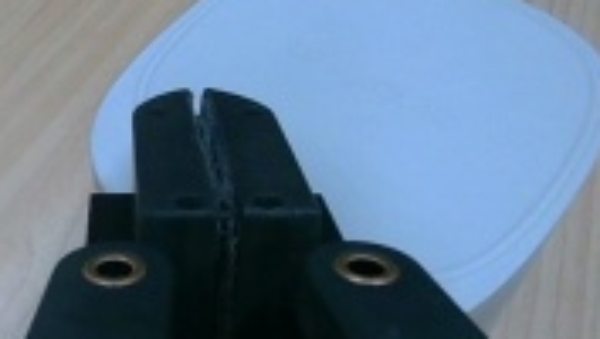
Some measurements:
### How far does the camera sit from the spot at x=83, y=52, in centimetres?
Around 30.1 centimetres.

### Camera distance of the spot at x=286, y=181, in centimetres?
Around 9.1 centimetres.

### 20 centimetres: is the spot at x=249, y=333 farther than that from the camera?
No.

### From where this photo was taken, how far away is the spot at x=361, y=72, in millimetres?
Around 139 millimetres.

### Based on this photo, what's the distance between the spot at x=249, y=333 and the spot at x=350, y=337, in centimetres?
Around 2.2 centimetres.

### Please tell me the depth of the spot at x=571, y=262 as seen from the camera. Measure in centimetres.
Around 25.7 centimetres.

